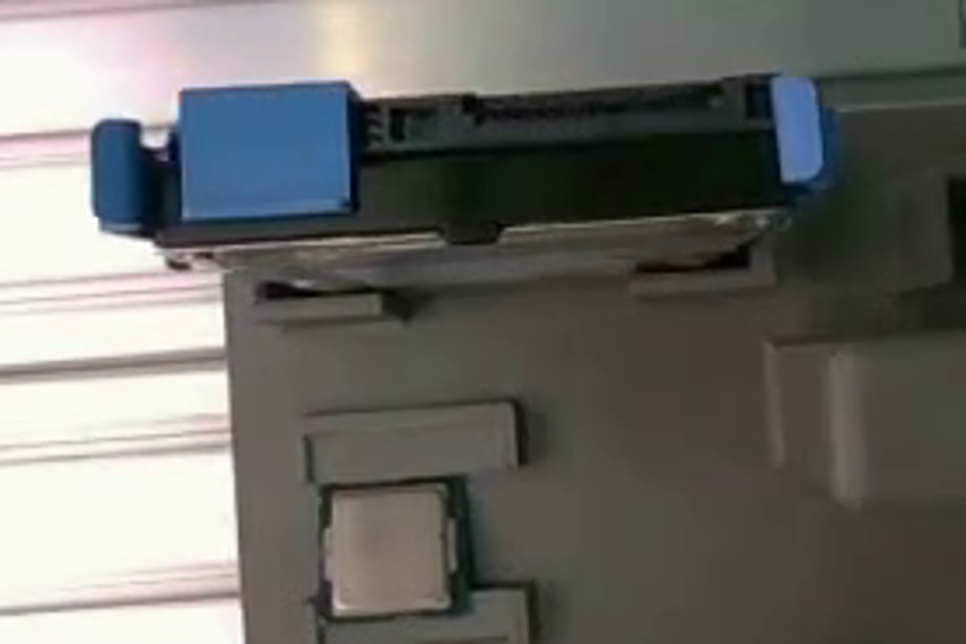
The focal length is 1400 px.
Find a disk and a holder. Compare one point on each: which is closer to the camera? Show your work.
Disk: pixel (477, 155), depth ≈ 22.1 cm
Holder: pixel (670, 481), depth ≈ 36.5 cm
Depths: 22.1 < 36.5
Answer: disk
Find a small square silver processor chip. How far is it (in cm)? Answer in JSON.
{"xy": [383, 554], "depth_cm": 35.4}
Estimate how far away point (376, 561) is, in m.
0.353
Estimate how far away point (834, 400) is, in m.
0.233
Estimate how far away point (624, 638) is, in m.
0.363
